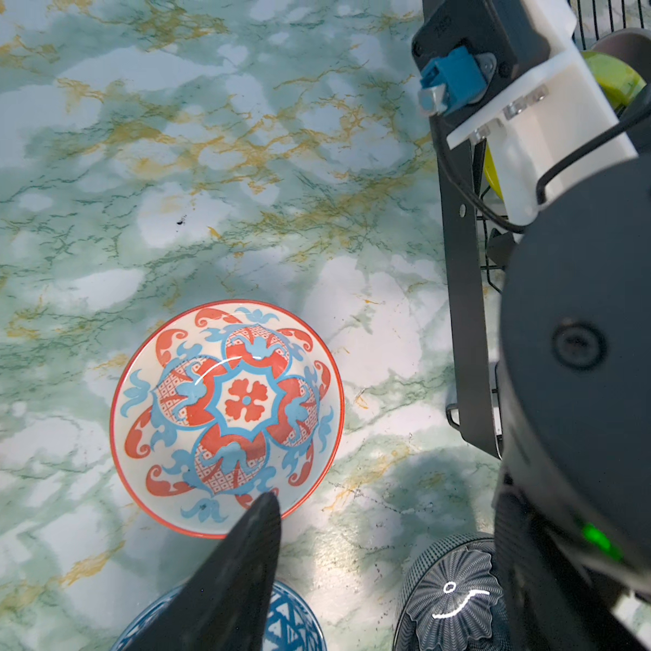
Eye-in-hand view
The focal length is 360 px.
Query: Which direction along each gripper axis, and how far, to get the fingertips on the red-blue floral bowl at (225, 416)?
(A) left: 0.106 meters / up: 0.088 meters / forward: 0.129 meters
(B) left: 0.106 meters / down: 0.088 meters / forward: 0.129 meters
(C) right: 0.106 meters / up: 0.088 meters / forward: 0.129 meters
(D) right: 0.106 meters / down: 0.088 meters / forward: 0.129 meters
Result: B
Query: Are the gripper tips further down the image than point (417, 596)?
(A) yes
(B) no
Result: B
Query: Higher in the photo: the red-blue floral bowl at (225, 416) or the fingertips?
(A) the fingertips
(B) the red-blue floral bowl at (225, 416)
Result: B
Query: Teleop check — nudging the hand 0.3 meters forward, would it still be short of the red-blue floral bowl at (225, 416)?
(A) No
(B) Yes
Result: A
